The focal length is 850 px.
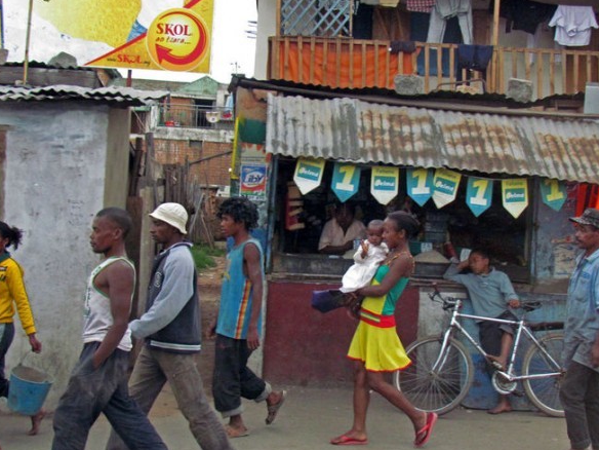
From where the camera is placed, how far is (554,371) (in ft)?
25.0

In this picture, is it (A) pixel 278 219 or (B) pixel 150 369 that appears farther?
(A) pixel 278 219

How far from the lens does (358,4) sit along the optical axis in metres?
15.2

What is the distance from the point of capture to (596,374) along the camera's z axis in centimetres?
593

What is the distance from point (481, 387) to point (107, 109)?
165 inches

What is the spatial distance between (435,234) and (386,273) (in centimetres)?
303

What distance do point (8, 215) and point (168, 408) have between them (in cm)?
217

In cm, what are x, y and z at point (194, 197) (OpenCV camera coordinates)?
(-271, -70, 2228)

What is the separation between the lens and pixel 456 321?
25.3 feet

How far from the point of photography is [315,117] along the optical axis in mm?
8117

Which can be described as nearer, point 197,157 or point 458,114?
point 458,114

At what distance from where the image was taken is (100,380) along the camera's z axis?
500 cm

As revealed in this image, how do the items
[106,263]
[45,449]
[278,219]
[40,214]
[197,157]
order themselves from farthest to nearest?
[197,157] > [278,219] > [40,214] > [45,449] > [106,263]

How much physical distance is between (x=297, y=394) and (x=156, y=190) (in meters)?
4.75

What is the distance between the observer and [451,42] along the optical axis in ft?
50.5

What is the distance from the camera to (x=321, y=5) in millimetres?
14548

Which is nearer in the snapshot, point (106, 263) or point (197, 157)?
point (106, 263)

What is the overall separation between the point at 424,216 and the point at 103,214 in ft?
15.8

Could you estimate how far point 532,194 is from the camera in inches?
328

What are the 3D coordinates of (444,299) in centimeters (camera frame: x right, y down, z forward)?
(135, 69, 785)

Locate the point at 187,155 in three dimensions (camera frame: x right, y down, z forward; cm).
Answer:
(-430, -265, 3312)

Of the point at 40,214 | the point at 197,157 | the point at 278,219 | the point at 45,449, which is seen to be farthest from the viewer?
the point at 197,157

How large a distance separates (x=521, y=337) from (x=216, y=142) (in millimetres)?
26992
